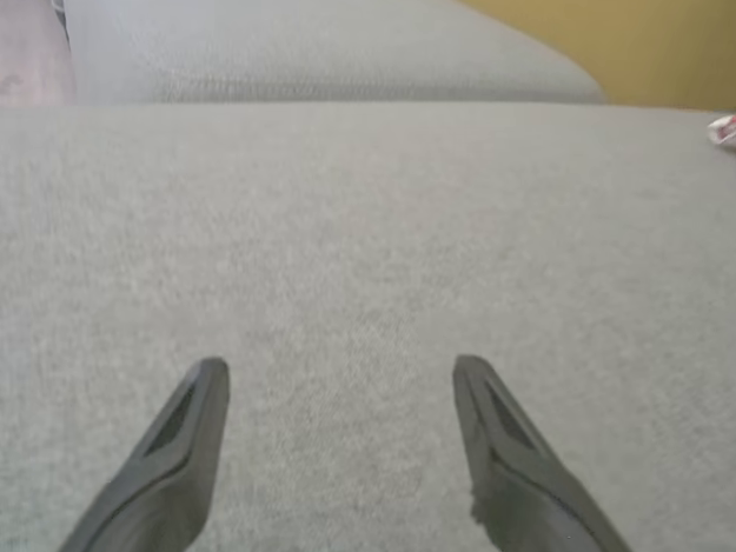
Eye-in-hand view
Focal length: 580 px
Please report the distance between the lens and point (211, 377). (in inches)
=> Around 3.8 in
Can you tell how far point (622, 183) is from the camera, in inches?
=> Around 11.4 in
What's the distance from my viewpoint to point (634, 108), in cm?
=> Around 45.7 cm
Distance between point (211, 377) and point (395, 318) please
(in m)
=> Around 0.082 m
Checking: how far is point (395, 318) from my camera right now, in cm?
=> Around 17.1 cm
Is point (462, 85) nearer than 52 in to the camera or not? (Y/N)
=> Y
